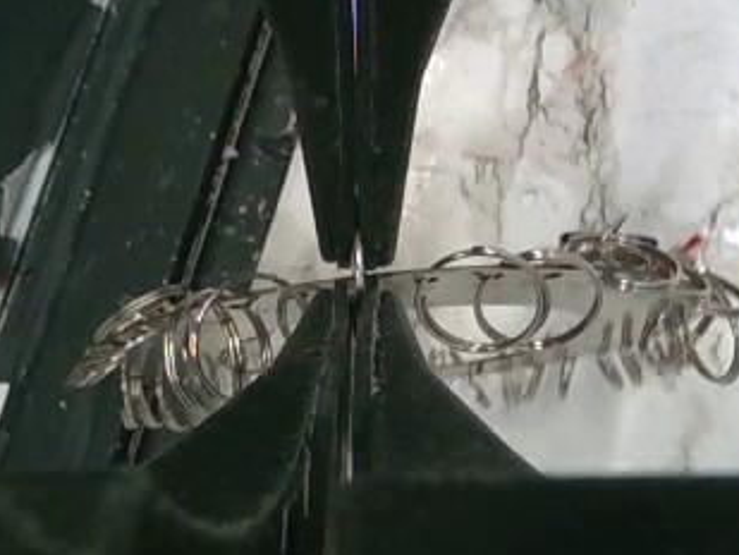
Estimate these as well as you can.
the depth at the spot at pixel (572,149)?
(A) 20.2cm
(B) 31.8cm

B

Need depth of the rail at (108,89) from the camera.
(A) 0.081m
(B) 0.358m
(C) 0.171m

B

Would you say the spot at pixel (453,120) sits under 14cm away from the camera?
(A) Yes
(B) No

B

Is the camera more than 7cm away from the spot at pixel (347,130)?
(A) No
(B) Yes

B

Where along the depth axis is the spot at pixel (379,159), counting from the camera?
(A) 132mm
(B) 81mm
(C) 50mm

A

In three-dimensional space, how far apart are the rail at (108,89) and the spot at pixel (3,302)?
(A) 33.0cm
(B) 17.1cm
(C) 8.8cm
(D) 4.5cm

C

